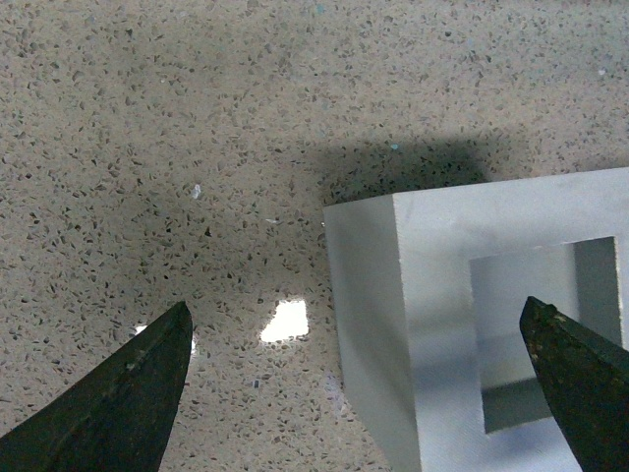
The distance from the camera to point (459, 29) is nineteen centimetres.
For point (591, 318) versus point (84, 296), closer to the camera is point (591, 318).
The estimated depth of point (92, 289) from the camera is sixteen centimetres.
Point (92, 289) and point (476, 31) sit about twenty-one centimetres from each other.
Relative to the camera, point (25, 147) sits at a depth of fifteen centimetres.
